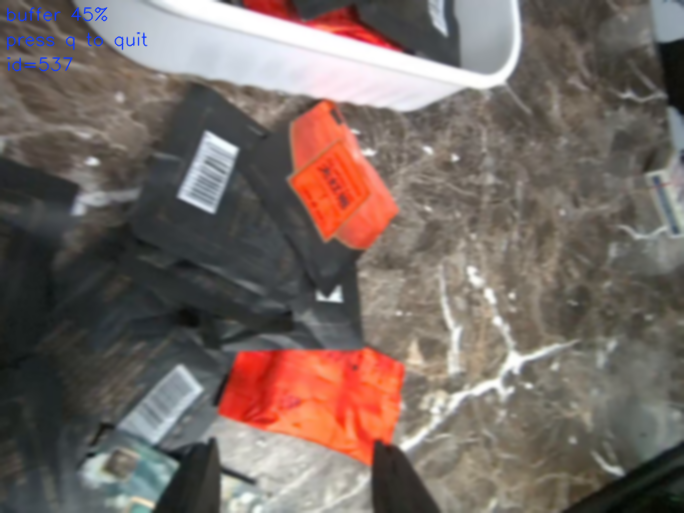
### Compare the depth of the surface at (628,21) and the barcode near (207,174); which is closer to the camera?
The nearer one is the barcode near (207,174).

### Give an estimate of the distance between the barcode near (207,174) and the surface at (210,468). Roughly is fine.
My estimate is 119 mm.

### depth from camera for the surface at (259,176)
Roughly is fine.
The depth is 177 mm.

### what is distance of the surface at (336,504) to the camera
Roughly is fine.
It's about 205 mm away.

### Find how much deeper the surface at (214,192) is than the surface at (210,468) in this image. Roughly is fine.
86 mm.

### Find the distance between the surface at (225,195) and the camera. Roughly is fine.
Estimated at 166 mm.

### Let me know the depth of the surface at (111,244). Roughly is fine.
Around 151 mm.

